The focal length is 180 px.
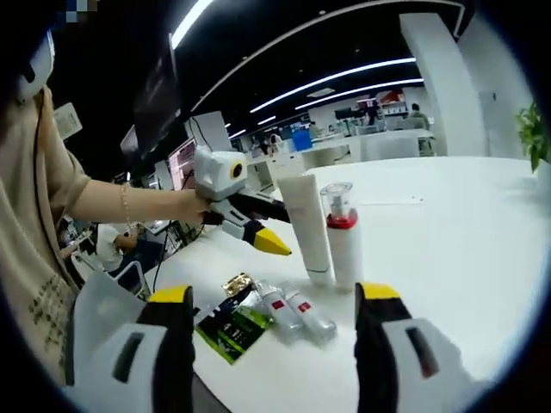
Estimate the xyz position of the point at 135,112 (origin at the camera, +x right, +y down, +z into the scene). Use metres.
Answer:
(-0.753, -0.510, 0.669)

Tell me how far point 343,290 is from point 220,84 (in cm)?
417.6

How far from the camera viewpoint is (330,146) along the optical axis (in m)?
2.473

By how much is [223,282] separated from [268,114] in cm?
578.5

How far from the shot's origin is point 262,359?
0.173m

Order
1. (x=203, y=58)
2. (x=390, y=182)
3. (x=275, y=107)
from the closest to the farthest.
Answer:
(x=390, y=182) → (x=203, y=58) → (x=275, y=107)

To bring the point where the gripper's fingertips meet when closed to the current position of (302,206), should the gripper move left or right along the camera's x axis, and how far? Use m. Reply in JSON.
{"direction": "right", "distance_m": 0.028}

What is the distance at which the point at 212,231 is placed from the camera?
68.1 centimetres

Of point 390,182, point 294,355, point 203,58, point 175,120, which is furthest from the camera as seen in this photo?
point 203,58

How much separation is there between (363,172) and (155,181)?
63.41 inches

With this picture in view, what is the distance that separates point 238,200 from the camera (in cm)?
29.5

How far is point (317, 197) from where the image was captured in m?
0.231

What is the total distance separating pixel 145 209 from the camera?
9.73 inches

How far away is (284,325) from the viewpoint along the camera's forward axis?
7.66 inches

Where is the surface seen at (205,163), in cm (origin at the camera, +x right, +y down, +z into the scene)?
(-9.7, -5.9, 23.8)

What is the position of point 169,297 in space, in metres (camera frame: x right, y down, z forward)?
(-0.059, 0.052, 0.080)

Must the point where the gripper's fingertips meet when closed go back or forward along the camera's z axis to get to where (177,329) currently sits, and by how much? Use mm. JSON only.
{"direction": "back", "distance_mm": 70}

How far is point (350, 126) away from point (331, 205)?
5.368 metres

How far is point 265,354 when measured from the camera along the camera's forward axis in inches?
7.04

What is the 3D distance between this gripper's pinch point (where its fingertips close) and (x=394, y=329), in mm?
90

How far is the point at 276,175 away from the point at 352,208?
117.68 inches

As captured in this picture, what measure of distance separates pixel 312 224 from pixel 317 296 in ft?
0.403

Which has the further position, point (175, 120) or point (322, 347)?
point (175, 120)

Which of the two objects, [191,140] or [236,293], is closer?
[236,293]

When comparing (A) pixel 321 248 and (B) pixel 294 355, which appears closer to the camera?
(B) pixel 294 355

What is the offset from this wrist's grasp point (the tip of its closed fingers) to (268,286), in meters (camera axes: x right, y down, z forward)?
(-0.020, 0.078, 0.152)

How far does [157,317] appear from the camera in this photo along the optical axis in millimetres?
61
